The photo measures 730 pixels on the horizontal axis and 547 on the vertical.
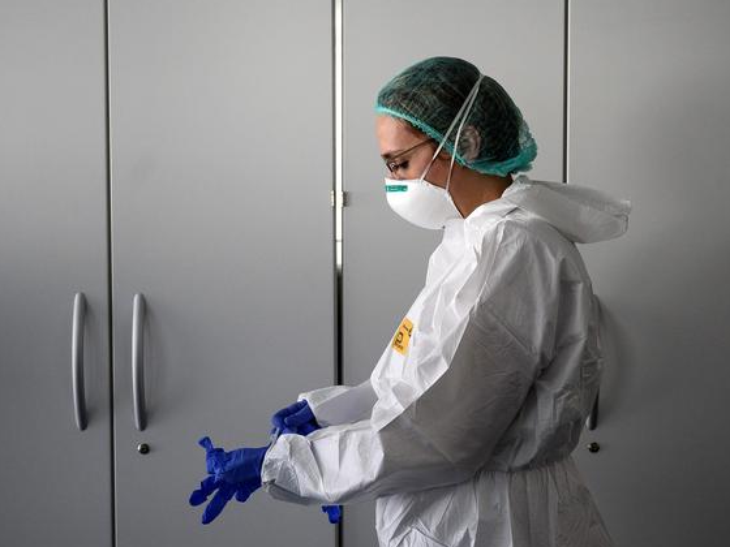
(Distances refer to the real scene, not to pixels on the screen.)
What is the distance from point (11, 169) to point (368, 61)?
2.99ft

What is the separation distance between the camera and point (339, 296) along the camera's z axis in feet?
6.05

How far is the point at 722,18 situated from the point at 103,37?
149 cm

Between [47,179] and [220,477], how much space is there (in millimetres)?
1018

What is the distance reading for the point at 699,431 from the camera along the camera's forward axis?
5.89 feet

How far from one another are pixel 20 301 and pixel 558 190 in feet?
4.33

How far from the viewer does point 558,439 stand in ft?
3.83

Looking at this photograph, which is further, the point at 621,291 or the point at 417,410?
the point at 621,291

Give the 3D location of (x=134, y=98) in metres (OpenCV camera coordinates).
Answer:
(-0.56, -0.43, 1.81)

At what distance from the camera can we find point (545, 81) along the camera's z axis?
5.80ft

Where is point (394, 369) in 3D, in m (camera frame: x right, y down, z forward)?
(0.05, 0.16, 1.21)

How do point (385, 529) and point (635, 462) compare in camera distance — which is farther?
point (635, 462)

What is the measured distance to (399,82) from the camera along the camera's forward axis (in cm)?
128

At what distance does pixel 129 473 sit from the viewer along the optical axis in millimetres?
1853

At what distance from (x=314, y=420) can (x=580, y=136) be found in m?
0.93

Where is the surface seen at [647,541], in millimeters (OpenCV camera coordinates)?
(694, 659, 1817)

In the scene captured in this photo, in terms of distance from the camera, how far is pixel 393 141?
130 centimetres

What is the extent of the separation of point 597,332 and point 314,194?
2.73 ft

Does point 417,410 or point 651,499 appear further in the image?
point 651,499

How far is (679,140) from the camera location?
1754 mm

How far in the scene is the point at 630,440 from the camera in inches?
70.9
